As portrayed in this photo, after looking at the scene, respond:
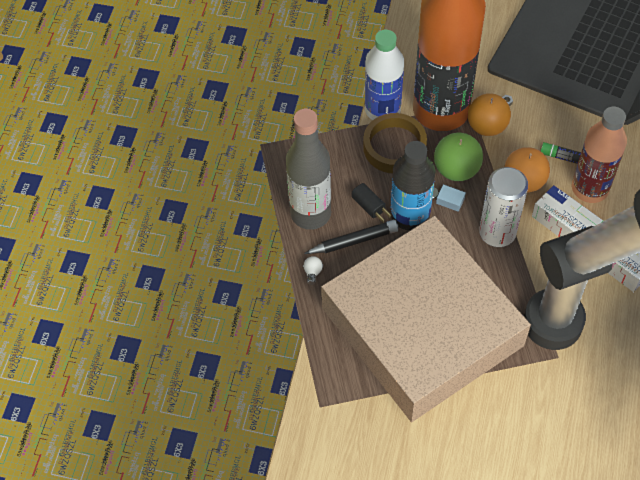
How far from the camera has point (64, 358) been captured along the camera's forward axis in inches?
96.72

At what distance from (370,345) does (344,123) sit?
4.356 ft

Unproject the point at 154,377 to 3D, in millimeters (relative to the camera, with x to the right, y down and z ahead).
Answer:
(-351, 291, 2430)

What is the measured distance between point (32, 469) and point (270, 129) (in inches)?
37.85

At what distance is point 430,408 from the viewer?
151.1 centimetres

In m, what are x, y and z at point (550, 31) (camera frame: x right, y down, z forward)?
(0.366, -0.331, 1.820)

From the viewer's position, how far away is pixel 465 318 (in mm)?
1507

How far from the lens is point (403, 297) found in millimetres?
1525

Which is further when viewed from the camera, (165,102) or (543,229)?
(165,102)

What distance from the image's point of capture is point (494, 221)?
1.58 metres

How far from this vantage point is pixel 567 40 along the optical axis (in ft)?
5.94

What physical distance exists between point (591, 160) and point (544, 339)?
0.26 metres

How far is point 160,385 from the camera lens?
2.42 metres

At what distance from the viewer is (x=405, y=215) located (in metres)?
1.62

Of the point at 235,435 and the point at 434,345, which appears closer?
the point at 434,345

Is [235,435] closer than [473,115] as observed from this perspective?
No

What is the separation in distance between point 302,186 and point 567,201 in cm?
38.2
